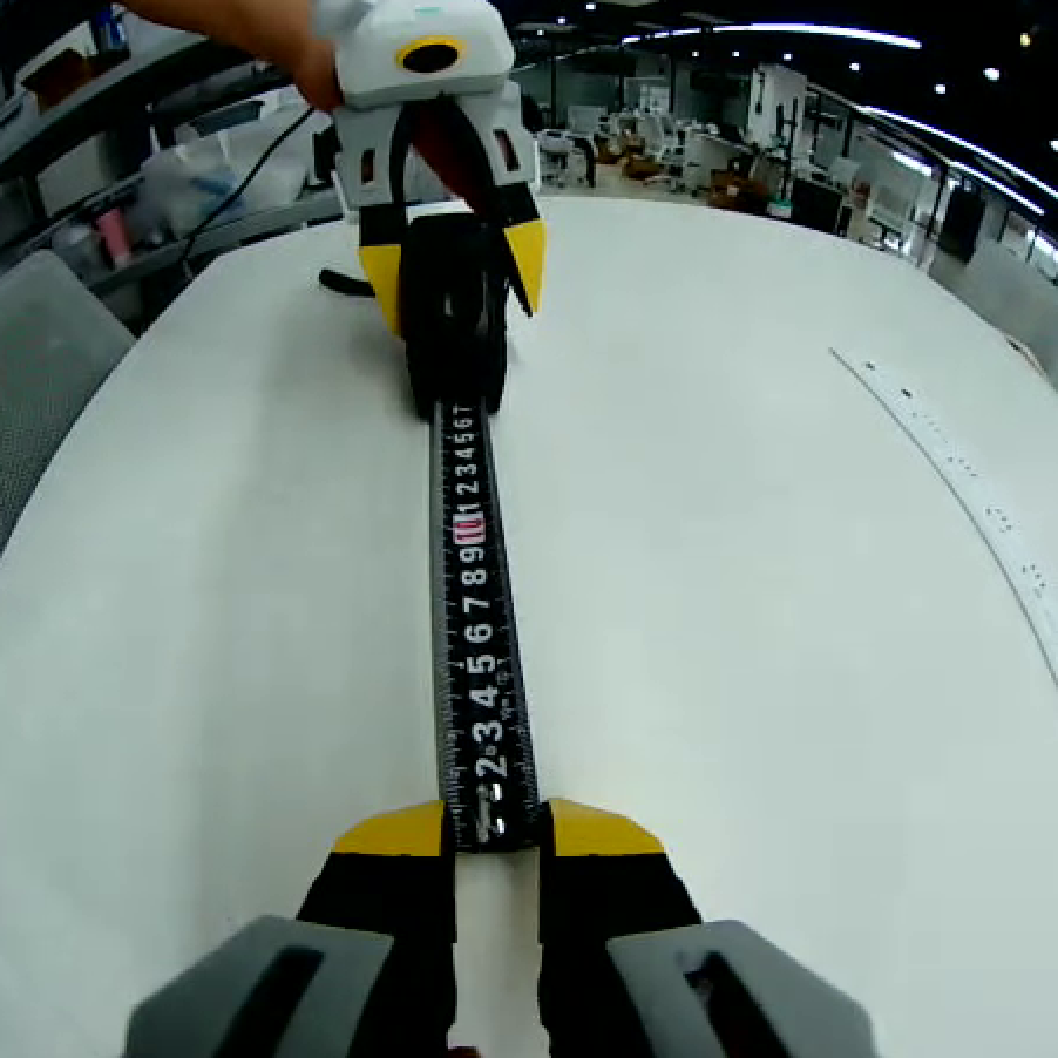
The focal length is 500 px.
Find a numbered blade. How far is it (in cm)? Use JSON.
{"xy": [486, 765], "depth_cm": 12.0}
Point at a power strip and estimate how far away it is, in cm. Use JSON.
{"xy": [904, 404], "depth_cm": 24.6}
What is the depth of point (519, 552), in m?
0.177
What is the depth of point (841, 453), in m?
0.211
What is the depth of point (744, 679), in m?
0.146
